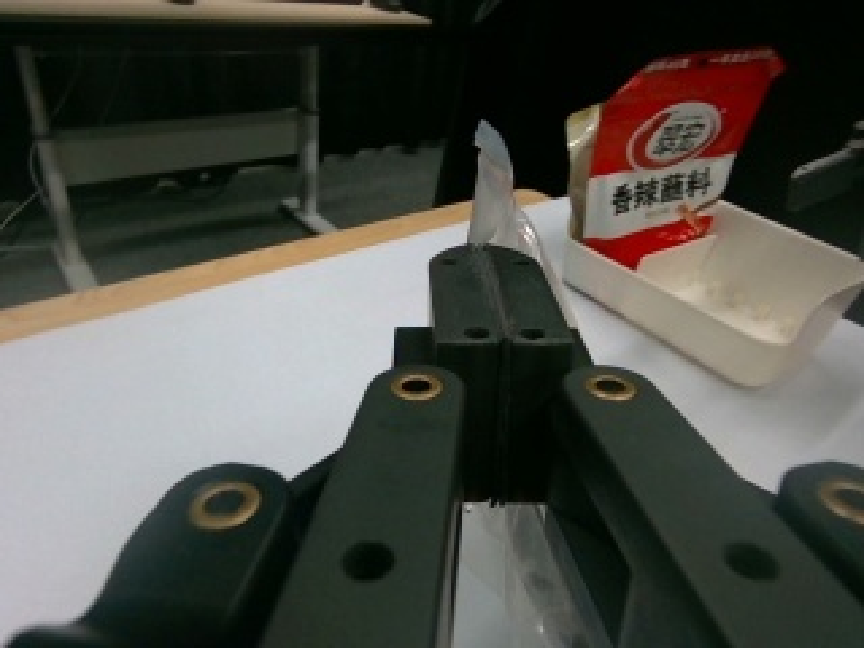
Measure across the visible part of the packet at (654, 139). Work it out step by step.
Real size ≈ 17.2 cm
Endpoints: (603, 252), (693, 55)
Size in the image = √((693 - 603)² + (252 - 55)²) = 217 px
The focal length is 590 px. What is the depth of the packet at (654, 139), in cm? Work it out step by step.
Depth = focal length × real size / size in the image = 590 × 17.2 / 217 = 46.8 cm
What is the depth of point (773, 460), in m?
0.407
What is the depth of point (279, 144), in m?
1.940
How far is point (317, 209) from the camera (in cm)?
221.1
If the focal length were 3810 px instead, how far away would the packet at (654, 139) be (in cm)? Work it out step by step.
Depth = focal length × real size / size in the image = 3810 × 17.2 / 217 = 302.0 cm
